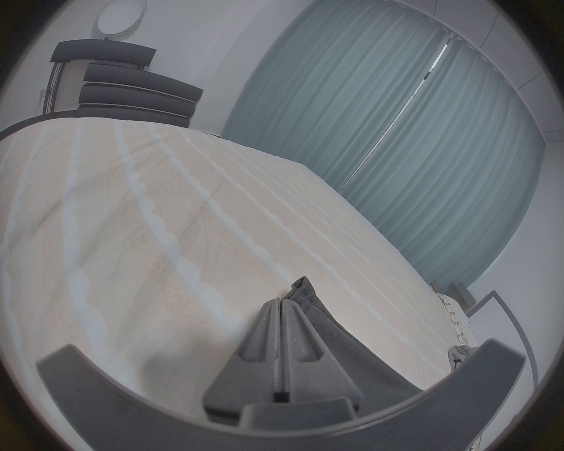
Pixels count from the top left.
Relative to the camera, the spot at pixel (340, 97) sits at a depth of 104.9 centimetres.
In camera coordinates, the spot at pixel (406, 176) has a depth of 98.2 centimetres.
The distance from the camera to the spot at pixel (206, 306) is 9.3 centimetres.
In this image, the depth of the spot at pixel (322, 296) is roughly 16.6 centimetres.
